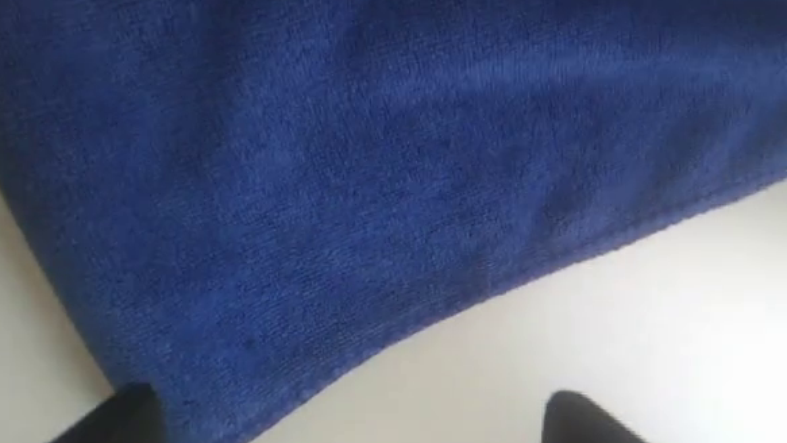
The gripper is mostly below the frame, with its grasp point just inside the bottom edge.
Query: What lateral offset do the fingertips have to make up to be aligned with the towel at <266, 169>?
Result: Left by 2 cm
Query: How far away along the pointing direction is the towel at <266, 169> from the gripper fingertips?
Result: 6 cm
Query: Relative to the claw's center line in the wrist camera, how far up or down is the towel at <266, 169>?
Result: Up by 4 cm
